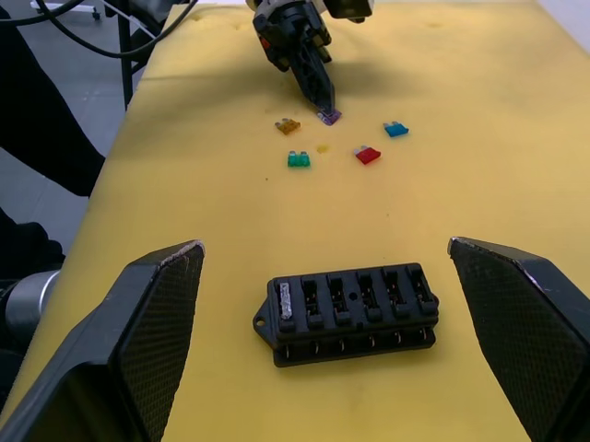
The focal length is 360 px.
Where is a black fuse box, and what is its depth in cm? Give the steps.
Pixel: (348, 313)
Opposite edges: (253, 325), (438, 302)
Span in the image = √((438 - 253)² + (325 - 302)²) = 186 px
Actual span ≈ 10.6 cm
Depth = focal length · actual span / span in the image = 360 · 10.6 / 186 = 20.5 cm
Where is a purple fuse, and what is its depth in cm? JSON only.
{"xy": [328, 120], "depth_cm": 34.5}
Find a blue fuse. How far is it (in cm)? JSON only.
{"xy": [394, 128], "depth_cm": 33.5}
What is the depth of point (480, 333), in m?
0.089
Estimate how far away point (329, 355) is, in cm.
19.9
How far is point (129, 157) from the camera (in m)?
0.320
